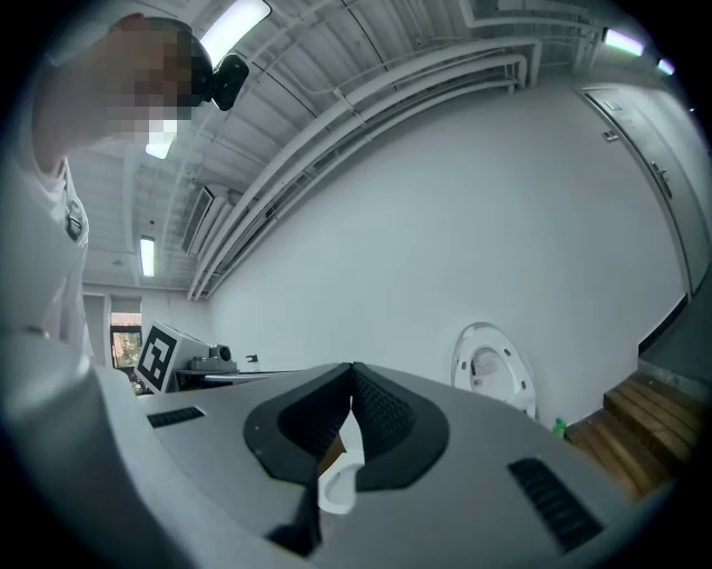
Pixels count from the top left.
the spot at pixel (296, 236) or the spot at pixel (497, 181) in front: the spot at pixel (497, 181)
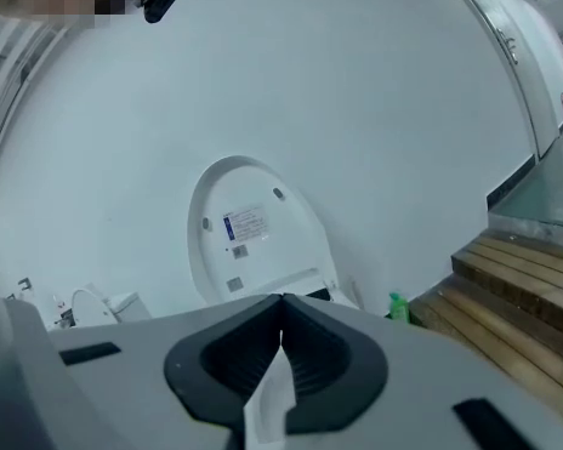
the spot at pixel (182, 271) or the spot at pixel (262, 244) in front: the spot at pixel (262, 244)
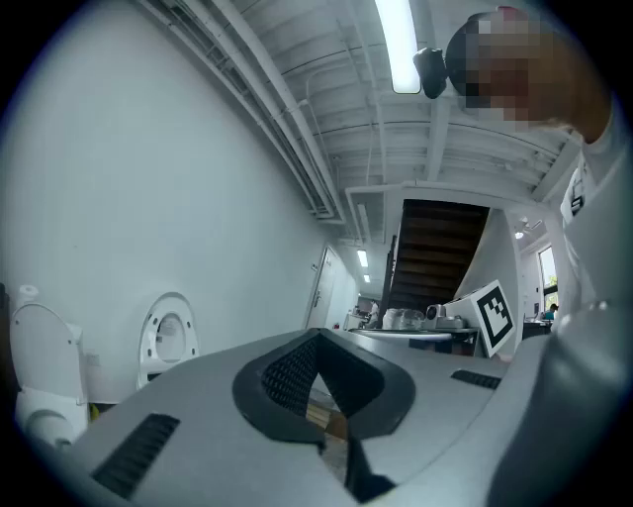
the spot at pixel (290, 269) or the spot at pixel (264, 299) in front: the spot at pixel (264, 299)
